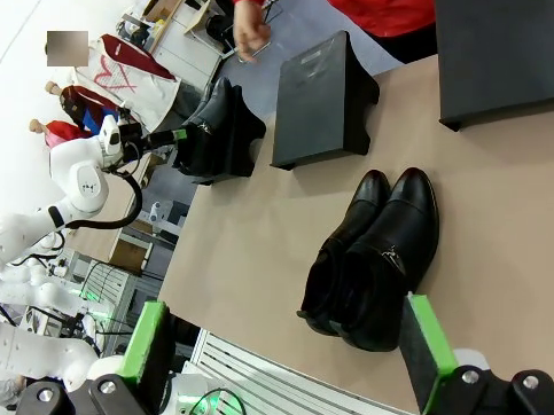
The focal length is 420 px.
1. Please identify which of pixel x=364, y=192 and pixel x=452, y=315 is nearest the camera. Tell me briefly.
Pixel x=452, y=315 is nearer the lens.
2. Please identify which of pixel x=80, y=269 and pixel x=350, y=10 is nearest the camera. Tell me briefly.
Pixel x=350, y=10 is nearer the lens.
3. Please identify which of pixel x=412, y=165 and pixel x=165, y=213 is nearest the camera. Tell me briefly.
Pixel x=412, y=165 is nearer the lens.
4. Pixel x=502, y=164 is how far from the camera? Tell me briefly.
507 millimetres from the camera.
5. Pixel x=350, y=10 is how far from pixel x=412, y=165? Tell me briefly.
They're about 452 millimetres apart.
